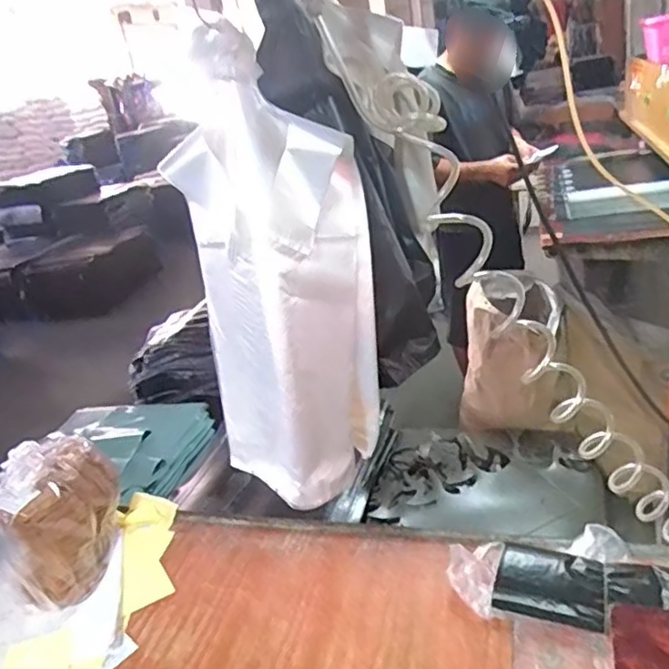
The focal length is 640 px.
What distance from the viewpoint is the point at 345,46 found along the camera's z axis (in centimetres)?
70.7

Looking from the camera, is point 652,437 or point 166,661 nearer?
point 166,661

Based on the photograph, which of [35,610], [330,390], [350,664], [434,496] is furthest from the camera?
[434,496]

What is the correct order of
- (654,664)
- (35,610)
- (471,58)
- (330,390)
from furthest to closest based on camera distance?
(471,58)
(35,610)
(330,390)
(654,664)

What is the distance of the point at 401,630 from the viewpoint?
94.8cm

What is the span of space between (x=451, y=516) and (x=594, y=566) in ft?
3.037

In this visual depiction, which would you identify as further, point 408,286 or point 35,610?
point 35,610

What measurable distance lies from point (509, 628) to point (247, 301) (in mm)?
600

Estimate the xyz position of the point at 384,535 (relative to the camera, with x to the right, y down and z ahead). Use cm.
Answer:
(8.8, 35.3, 112.3)

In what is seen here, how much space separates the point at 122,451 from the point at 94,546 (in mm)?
1214

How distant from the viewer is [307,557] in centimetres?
112.4

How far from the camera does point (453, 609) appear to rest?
95.7 cm

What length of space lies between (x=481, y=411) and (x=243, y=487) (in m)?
0.867

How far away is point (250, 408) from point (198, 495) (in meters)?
1.308

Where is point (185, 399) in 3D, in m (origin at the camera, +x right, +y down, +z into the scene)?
(-0.619, 0.267, 2.625)

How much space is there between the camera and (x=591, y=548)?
99.0 cm

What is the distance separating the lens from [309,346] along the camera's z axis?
2.356 ft

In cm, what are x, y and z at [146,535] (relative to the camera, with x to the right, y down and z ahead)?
(-36.0, 38.4, 121.2)

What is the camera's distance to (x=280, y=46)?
75.6cm

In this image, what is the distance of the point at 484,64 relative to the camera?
228.8 cm

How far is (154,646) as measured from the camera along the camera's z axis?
0.986 metres

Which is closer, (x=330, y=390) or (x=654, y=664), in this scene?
(x=654, y=664)

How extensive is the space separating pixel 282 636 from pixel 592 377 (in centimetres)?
151.7
